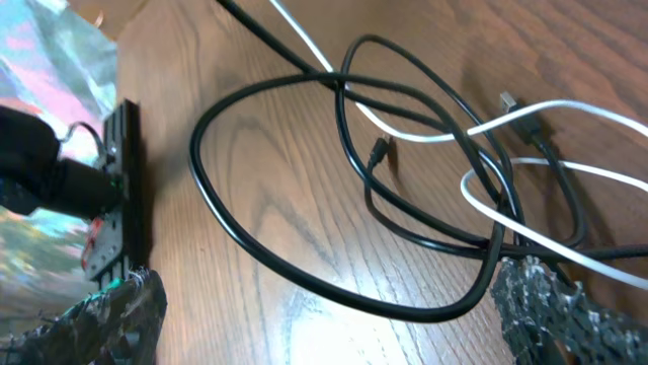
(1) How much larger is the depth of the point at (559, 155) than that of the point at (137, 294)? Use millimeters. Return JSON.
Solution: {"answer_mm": 103}
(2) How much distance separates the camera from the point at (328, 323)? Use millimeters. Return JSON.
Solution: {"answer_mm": 221}
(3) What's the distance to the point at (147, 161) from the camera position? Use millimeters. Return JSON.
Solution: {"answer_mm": 450}
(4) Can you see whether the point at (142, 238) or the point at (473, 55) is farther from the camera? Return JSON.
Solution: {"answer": "point at (142, 238)"}
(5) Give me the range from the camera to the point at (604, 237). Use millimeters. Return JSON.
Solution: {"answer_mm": 161}
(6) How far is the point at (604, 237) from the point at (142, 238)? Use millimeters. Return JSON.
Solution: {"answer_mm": 407}
